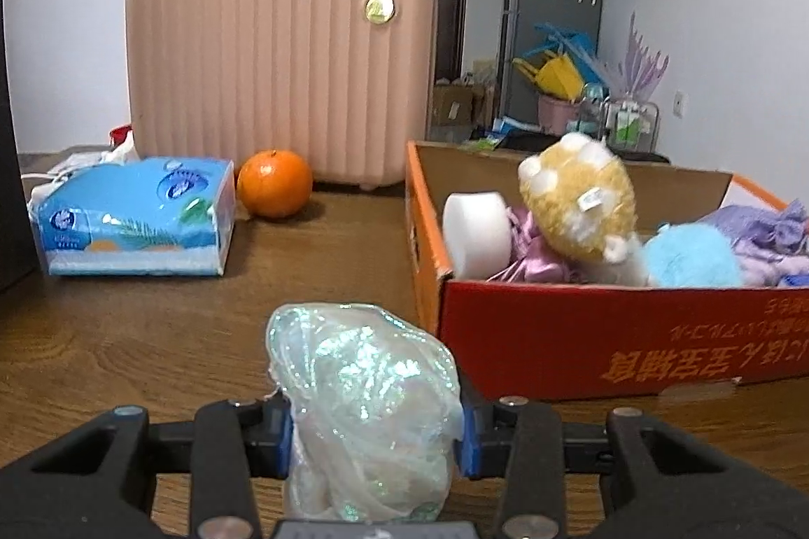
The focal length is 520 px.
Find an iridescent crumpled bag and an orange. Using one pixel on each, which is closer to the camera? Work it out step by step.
Iridescent crumpled bag: at (366, 412), depth ≈ 10.7 cm
Orange: at (275, 183), depth ≈ 42.0 cm
Compare the depths: 10.7 < 42.0
Closer to the camera: iridescent crumpled bag
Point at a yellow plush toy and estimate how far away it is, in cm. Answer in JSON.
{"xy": [580, 201], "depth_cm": 23.7}
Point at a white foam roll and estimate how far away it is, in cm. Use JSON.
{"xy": [478, 230], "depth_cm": 31.9}
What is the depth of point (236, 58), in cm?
44.8
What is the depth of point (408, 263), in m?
0.38
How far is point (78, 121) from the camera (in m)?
2.78
